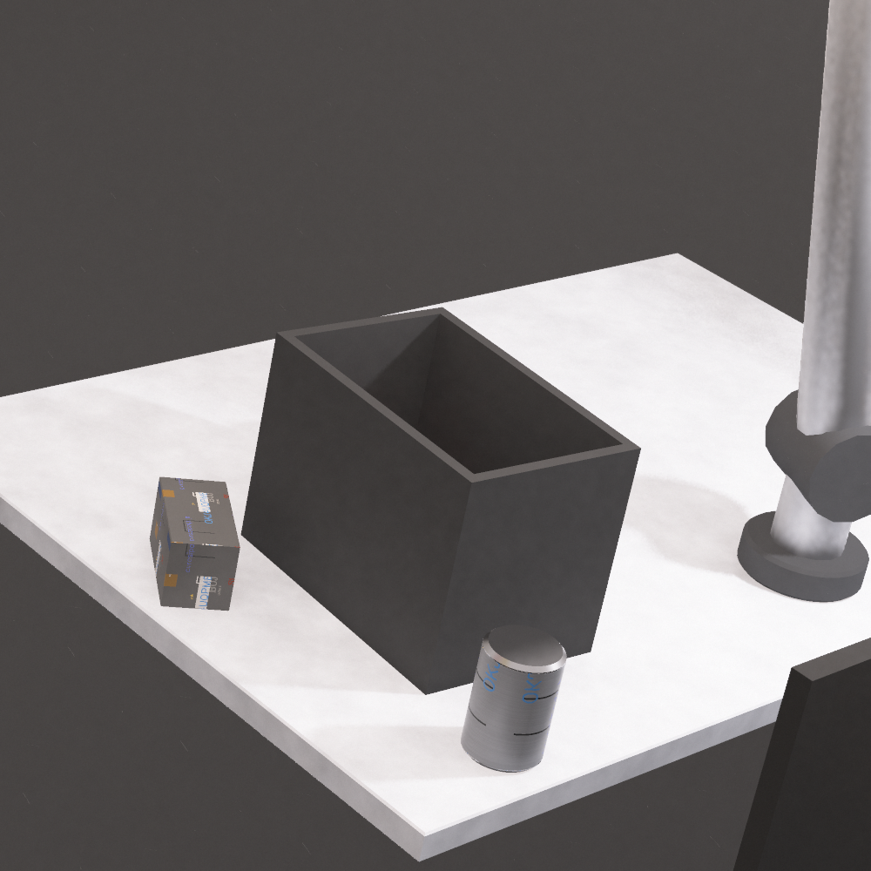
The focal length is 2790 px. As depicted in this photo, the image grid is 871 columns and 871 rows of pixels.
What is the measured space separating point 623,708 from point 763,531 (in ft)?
1.193

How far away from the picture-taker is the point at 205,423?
2.901 metres

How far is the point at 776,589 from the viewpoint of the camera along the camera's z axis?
2.800 meters

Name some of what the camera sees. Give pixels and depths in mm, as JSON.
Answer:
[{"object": "can", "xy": [513, 698], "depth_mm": 2384}]

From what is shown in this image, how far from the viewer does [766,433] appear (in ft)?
9.257

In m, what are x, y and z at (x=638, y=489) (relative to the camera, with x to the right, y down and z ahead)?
(0.215, 0.058, 2.950)

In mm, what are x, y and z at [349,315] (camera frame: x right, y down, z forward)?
(-151, -210, 4899)

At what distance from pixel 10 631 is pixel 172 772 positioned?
0.368 m

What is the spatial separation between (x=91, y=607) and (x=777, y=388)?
111.8cm

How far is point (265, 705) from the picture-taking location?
8.028ft

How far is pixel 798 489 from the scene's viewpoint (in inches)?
109.68

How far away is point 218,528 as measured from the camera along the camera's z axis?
256.8 centimetres

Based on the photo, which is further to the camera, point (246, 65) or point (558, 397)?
point (246, 65)

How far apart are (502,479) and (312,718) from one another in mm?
267

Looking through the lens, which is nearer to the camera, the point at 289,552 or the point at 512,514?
the point at 512,514

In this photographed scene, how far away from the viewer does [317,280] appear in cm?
500.6

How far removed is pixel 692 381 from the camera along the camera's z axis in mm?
3219

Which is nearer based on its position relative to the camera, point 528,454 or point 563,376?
point 528,454
